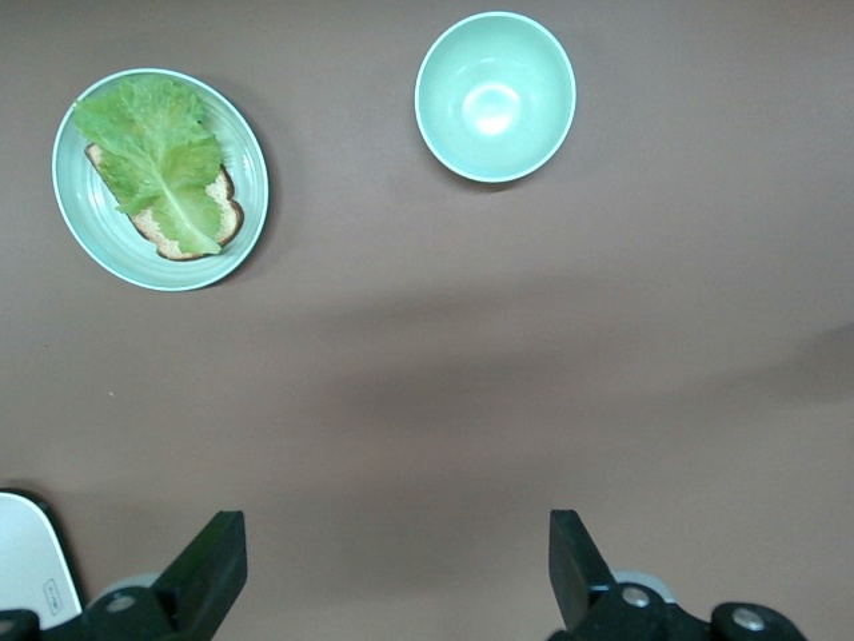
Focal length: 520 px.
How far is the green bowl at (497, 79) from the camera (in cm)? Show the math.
Actual size ~ 13.4 cm
Edge pixels: (436, 156), (554, 38)
Size in pixels = sqrt((554 - 436)**2 + (156 - 38)**2) = 167 px
Distance from the camera = focal length * actual size / size in pixels = 520 * 13.4 / 167 = 41.7 cm
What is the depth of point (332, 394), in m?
0.544
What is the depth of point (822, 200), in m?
0.497
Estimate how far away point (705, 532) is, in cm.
57.3
